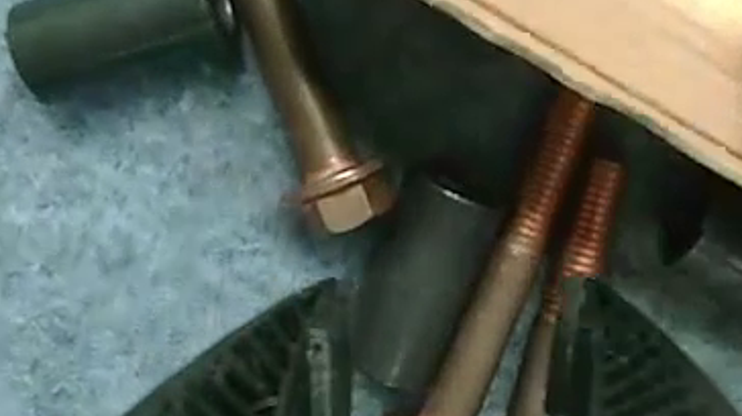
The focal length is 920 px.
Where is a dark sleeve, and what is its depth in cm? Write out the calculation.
Position in the image: (123, 21)
Opposite edges: (14, 63), (230, 2)
Size in pixels = sqrt((230 - 14)^2 + (63 - 2)^2) = 224 px
Actual size ≈ 3.6 cm
Depth = focal length * actual size / size in pixels = 920 * 3.6 / 224 = 14.8 cm
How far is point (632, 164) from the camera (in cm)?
16.2
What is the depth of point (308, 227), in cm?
16.7
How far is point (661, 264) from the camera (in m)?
0.165
